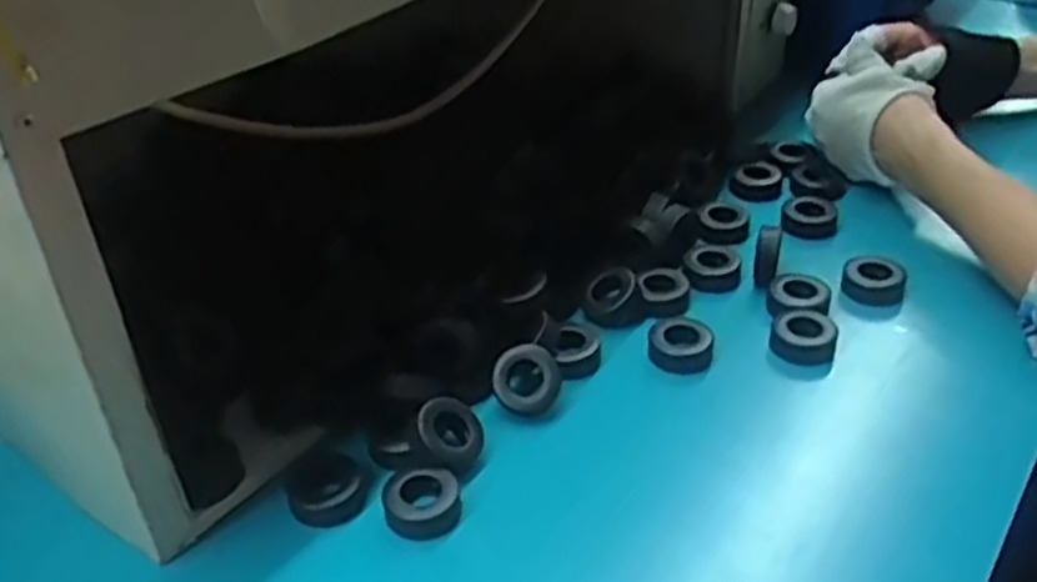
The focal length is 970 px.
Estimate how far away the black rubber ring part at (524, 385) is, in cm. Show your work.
Endpoints: (528, 343), (528, 417)
Actual size ≈ 4.1 cm
Apparent size = 417 - 343 = 74 px
Distance from the camera = focal length * actual size / apparent size = 970 * 4.1 / 74 = 53.7 cm
